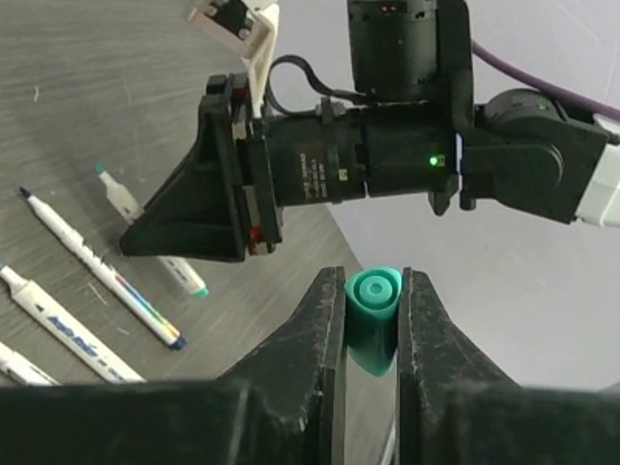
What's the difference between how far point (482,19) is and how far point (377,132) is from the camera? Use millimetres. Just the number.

315

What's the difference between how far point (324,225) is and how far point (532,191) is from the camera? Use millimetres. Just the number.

363

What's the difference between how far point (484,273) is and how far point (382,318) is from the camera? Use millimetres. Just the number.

650

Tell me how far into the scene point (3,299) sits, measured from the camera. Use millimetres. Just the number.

322

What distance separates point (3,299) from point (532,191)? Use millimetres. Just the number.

283

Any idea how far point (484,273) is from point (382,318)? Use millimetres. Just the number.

684

